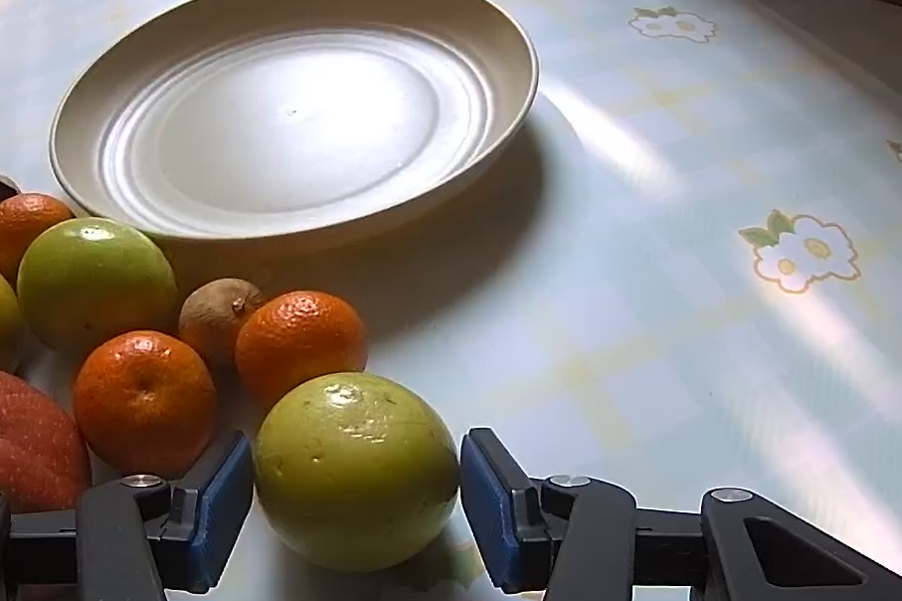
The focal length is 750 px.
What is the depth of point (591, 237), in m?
0.24
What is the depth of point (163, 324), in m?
0.22
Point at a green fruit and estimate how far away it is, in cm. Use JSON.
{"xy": [98, 282], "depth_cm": 20.4}
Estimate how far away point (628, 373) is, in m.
0.20
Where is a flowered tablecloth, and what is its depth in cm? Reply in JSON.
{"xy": [790, 177], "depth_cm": 25.2}
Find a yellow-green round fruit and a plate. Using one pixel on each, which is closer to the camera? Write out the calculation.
Yellow-green round fruit: at (357, 481), depth ≈ 13.0 cm
Plate: at (292, 98), depth ≈ 31.5 cm
Comparison: 13.0 < 31.5
Answer: yellow-green round fruit
